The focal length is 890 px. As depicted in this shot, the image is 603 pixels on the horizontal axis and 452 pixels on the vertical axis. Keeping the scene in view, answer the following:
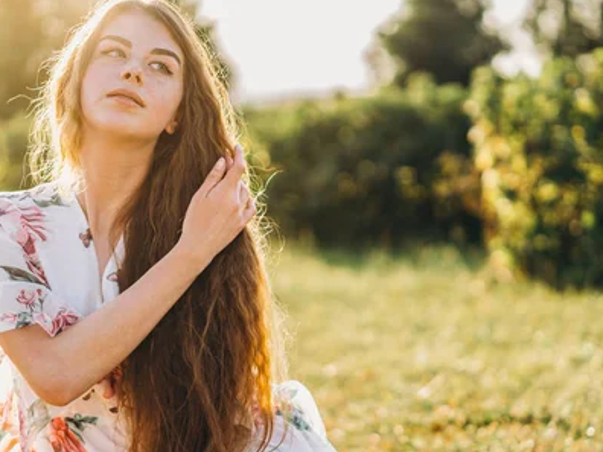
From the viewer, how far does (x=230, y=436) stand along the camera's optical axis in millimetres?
2644

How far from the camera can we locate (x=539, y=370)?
19.7ft

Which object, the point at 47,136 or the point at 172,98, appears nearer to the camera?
the point at 172,98

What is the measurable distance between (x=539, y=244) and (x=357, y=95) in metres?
5.58

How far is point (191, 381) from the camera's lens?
2626 mm

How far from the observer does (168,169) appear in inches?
113

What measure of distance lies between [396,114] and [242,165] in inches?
374

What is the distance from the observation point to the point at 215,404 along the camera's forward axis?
2.65m

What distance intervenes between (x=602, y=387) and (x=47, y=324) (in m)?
3.98

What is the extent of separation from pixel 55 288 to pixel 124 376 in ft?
1.07

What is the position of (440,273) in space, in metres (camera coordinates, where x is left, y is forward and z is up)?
(-1.53, 9.79, -0.52)

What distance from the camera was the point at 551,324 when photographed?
716cm

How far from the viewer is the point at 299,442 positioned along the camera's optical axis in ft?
9.05

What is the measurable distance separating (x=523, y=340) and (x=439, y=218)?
5.20m

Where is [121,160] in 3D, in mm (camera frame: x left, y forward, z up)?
(574, 2839, 208)

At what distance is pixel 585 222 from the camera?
27.0 feet

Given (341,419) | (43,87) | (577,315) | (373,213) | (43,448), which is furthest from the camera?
(373,213)

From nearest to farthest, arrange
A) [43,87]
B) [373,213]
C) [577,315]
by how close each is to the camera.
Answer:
[43,87] < [577,315] < [373,213]

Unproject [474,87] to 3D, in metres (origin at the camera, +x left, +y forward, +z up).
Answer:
(-1.95, 10.05, 1.57)

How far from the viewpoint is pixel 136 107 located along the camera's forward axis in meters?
2.75

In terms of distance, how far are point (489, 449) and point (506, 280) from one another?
4.70 m

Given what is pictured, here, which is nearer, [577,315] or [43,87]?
[43,87]
